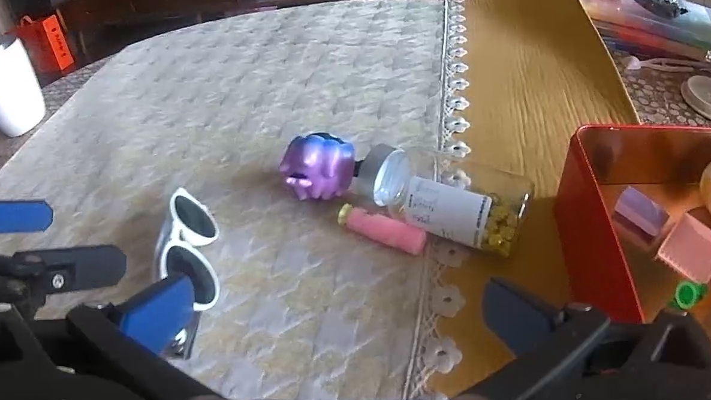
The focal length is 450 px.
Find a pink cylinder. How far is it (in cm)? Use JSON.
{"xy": [386, 232], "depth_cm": 28.0}
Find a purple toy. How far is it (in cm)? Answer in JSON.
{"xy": [316, 164], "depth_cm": 29.8}
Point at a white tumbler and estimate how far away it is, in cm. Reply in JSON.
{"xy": [6, 86], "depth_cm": 47.3}
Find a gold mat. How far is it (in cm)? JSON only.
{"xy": [524, 76], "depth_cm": 42.4}
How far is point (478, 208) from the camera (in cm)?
24.0
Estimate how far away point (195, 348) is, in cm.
24.5
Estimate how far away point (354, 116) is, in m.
0.408
